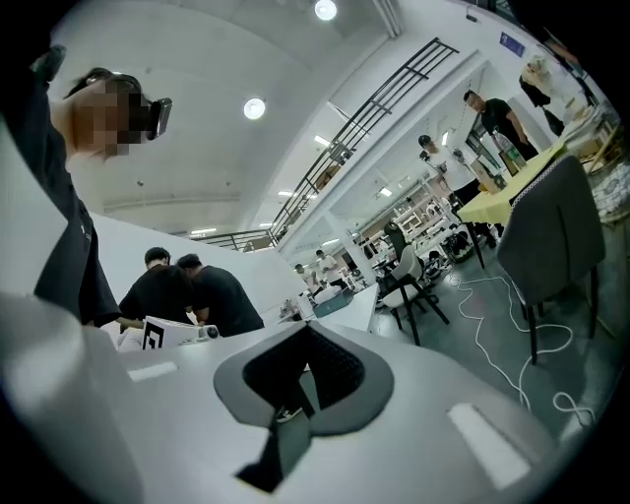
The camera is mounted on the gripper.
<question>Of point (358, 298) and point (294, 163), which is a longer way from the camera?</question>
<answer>point (294, 163)</answer>
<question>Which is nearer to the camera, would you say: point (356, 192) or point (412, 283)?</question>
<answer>point (412, 283)</answer>
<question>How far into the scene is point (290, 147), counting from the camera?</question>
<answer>approx. 4.16 metres</answer>
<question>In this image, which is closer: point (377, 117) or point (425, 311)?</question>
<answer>point (425, 311)</answer>
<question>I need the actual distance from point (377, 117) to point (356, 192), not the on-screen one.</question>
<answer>approx. 1.86 metres</answer>
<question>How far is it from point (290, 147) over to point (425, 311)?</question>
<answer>approx. 5.20 metres</answer>
